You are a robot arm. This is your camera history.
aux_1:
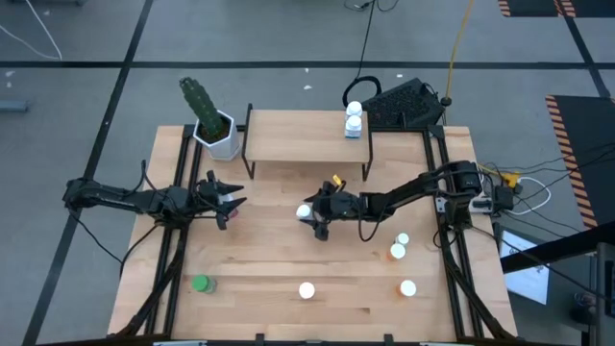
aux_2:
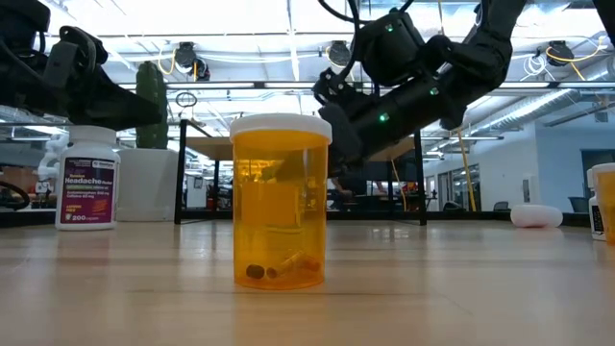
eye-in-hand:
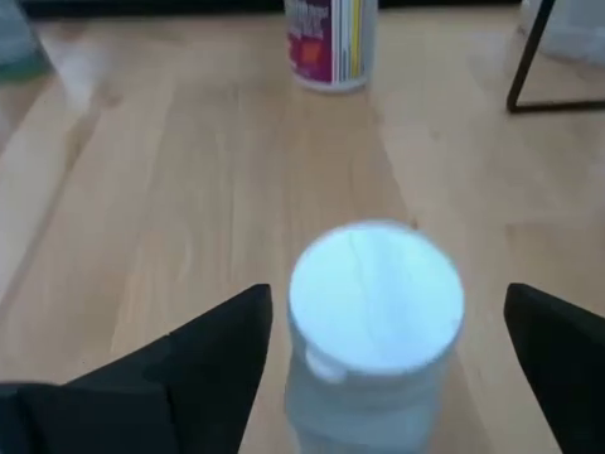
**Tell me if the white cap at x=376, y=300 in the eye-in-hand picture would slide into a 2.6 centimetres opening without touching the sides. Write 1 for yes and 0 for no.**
0

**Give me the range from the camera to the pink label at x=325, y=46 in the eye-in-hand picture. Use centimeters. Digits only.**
27.6

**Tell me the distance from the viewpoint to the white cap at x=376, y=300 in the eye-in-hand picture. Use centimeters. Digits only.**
9.0

